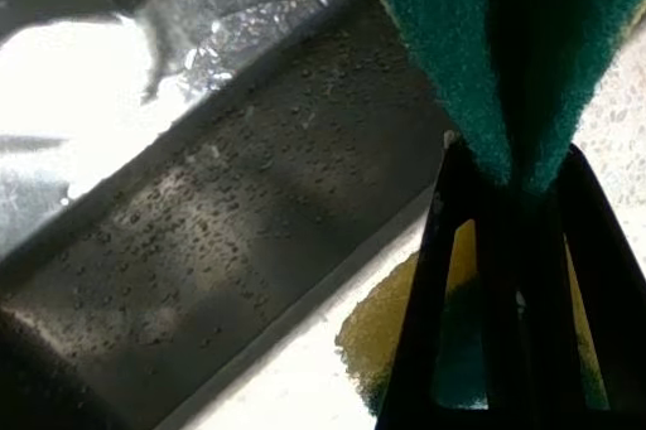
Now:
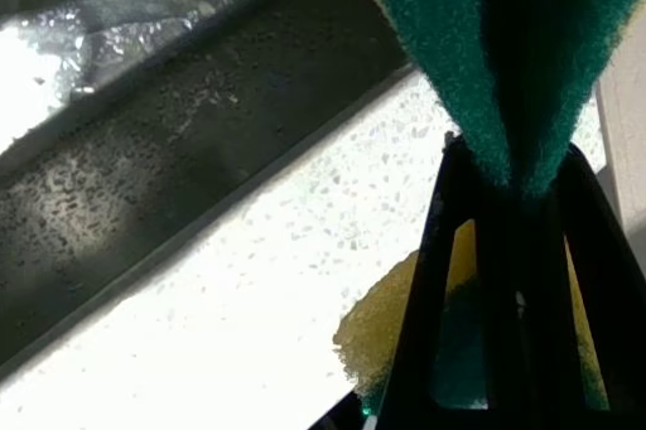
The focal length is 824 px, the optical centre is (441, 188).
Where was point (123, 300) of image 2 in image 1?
[319, 318]
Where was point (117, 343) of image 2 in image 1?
[316, 363]
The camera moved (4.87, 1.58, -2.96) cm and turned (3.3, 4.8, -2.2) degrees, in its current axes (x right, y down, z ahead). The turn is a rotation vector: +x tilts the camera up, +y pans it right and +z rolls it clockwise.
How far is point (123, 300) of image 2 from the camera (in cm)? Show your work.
In image 1: (319, 318)
Lens distortion: small
Corrected for the turn = (319, 318) rotated by (-3.3, -4.8, 2.2) degrees = (240, 363)
Disparity in x = 240 − 123 = 117 px
Pixels from centre = 240 − 441 = -201 px
Depth = (focal length × move right − pixels from centre × move ahead) ÷ disparity = (824 × 4.87 − (-201) × (-2.96)) ÷ 117 = (4012.88 − 594.96) ÷ 117 = 3417.92 ÷ 117 = 29.2 cm
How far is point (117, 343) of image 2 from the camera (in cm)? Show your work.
In image 1: (316, 363)
Lens distortion: small
Corrected for the turn = (316, 363) rotated by (-3.3, -4.8, 2.2) degrees = (234, 410)
Disparity in x = 234 − 117 = 117 px
Pixels from centre = 234 − 441 = -207 px
Depth = (focal length × move right − pixels from centre × move ahead) ÷ disparity = (824 × 4.87 − (-207) × (-2.96)) ÷ 117 = (4012.88 − 612.72) ÷ 117 = 3400.16 ÷ 117 = 29.1 cm
